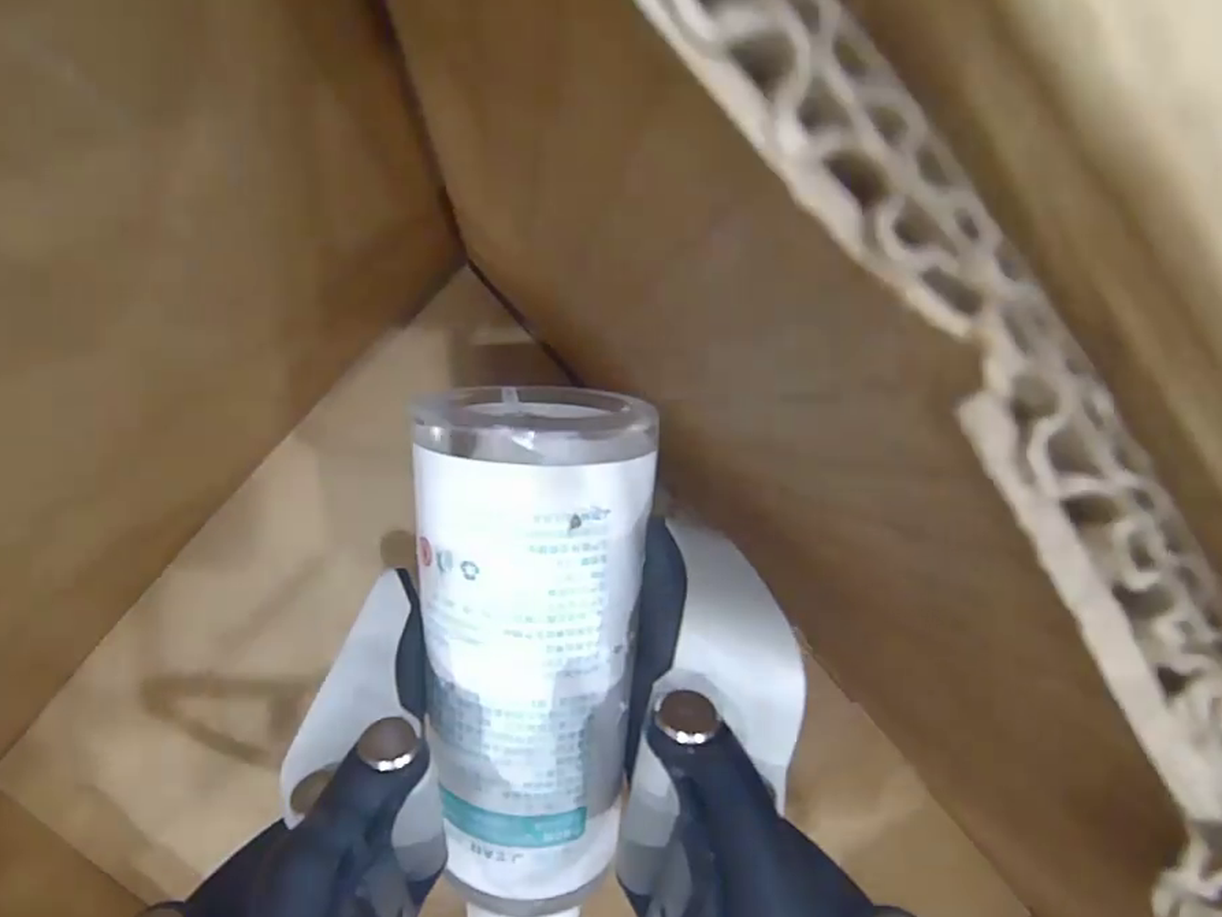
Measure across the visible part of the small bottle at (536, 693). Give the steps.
True span ≈ 3.3 cm
Edges: (429, 693), (627, 693)
Span in pixels = 627 − 429 = 198 px
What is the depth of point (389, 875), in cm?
8.1
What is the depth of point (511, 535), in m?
0.10
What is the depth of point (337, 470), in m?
0.18
